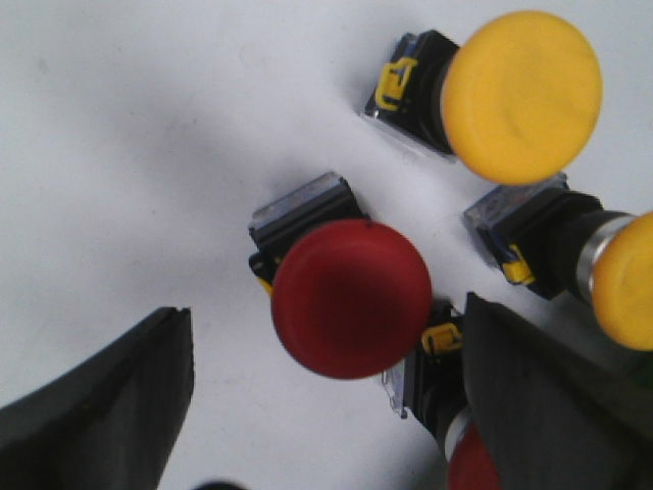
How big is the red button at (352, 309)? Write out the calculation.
Real size ≈ 3.8 cm
Edges: (352, 219), (352, 378)
Size in the image = 378 - 219 = 159 px
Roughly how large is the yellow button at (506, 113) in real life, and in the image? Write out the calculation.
Real size ≈ 3.8 cm
Edges: (461, 159), (583, 37)
Size in the image = √((583 - 461)² + (159 - 37)²) = 173 px
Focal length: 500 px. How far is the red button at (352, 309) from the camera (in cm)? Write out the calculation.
Depth = focal length · real size / size in the image = 500 · 3.8 / 159 = 11.9 cm
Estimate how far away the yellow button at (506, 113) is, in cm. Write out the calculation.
Depth = focal length · real size / size in the image = 500 · 3.8 / 173 = 11.0 cm
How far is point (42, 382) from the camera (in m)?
0.182
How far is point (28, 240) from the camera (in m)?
0.171
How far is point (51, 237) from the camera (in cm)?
17.2
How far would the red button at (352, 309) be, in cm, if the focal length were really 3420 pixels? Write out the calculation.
Depth = focal length · real size / size in the image = 3420 · 3.8 / 159 = 81.7 cm
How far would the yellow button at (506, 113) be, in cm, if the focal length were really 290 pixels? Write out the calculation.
Depth = focal length · real size / size in the image = 290 · 3.8 / 173 = 6.4 cm
